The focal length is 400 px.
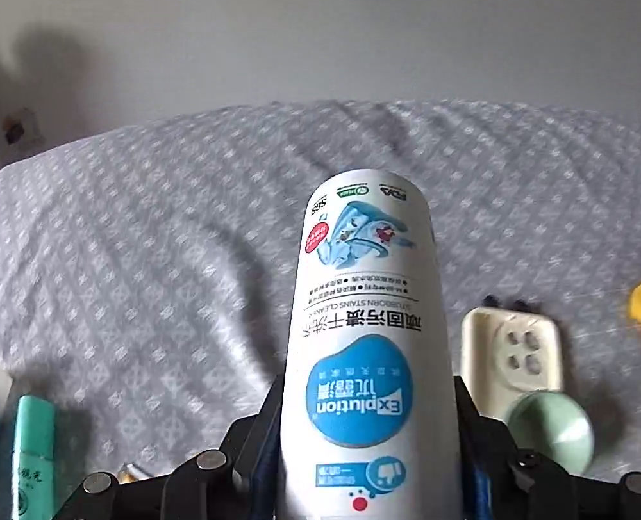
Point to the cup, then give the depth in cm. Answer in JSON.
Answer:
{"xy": [553, 431], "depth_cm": 20.8}

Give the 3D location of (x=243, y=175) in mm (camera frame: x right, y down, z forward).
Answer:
(-82, -89, 407)

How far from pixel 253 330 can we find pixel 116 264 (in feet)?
0.544

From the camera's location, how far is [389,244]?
0.366ft

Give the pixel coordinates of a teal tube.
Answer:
(32, 467)

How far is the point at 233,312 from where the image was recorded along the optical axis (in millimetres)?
304

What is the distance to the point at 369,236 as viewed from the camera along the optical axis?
0.112m

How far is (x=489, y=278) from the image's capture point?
1.027 feet

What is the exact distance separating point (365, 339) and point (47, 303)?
372mm

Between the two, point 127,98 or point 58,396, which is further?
point 127,98

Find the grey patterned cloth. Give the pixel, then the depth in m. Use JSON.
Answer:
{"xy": [165, 243], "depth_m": 0.362}

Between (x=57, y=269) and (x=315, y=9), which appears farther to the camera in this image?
(x=315, y=9)

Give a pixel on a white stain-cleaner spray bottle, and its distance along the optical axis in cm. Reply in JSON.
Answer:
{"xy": [364, 345], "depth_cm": 9.0}

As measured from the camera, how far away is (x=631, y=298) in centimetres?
27.9

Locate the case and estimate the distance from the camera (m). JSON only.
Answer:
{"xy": [511, 351], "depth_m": 0.267}

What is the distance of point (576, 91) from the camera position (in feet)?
3.186

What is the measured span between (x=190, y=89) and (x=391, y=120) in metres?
0.798

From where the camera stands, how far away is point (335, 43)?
36.96 inches

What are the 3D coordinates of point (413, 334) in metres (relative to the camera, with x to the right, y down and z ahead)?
(0.023, 0.019, 0.096)

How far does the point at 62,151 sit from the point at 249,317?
447mm

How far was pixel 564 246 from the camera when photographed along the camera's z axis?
0.329m

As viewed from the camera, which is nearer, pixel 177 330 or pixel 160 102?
pixel 177 330
